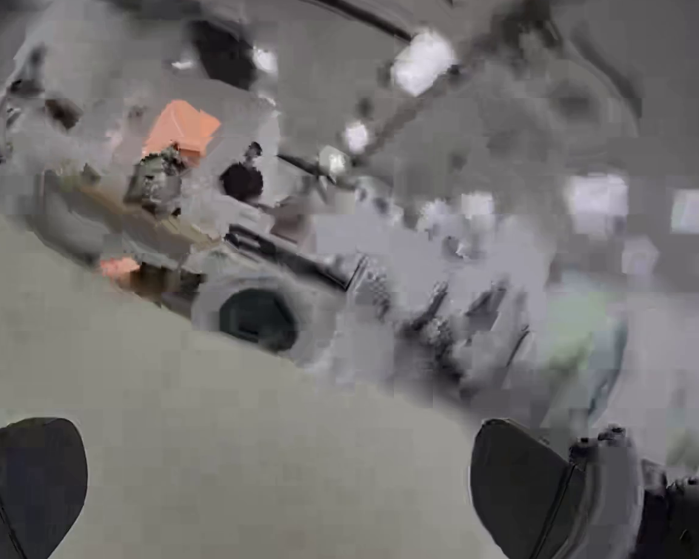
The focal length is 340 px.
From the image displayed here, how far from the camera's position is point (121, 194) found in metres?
1.236

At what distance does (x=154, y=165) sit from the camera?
48.12 inches

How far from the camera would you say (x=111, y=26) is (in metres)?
3.774

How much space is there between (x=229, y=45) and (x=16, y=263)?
5.361m

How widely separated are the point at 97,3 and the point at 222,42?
2324 millimetres

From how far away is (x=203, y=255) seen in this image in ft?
4.358

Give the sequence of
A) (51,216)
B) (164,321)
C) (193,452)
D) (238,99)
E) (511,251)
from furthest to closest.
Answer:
(511,251), (238,99), (51,216), (164,321), (193,452)

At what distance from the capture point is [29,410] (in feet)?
0.855

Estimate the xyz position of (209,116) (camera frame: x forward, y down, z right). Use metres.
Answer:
(5.602, -3.084, -2.545)

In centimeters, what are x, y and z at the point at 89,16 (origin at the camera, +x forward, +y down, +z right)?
(318.8, -415.9, -385.1)

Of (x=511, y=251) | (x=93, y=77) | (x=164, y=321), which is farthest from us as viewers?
(x=511, y=251)

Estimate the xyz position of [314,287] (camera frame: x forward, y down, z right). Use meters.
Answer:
(1.417, 0.035, -0.141)

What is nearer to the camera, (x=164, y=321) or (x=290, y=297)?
(x=164, y=321)

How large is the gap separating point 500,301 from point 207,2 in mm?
6938

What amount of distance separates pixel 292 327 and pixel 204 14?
5.364 meters

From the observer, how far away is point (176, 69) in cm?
528.7

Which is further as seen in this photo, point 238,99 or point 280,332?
point 238,99

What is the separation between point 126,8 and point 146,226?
5781 mm

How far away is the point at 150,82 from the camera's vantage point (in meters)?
4.714

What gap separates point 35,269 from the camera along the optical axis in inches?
22.38

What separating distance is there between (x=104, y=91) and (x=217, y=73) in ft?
7.072

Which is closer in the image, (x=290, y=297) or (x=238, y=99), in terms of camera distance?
(x=290, y=297)

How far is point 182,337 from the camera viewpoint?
737mm
